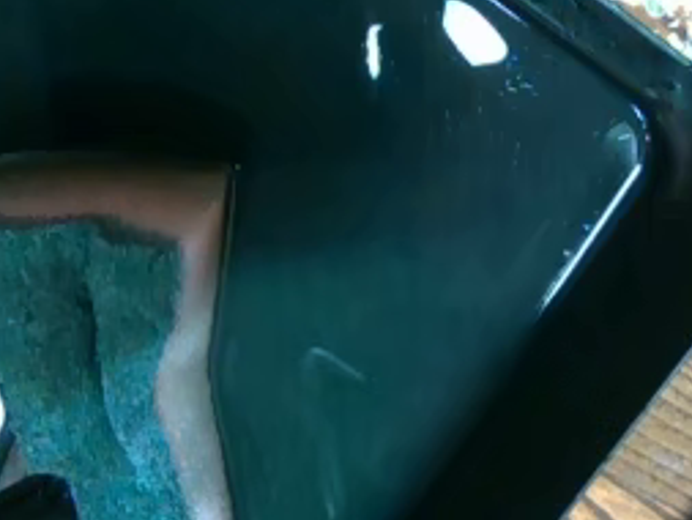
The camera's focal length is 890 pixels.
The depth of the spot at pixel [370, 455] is 0.211 m.
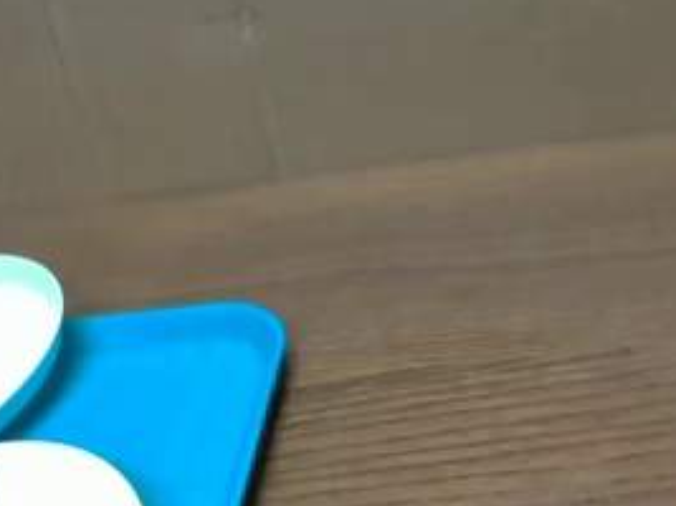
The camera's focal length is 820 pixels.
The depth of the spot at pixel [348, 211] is 0.577 m.
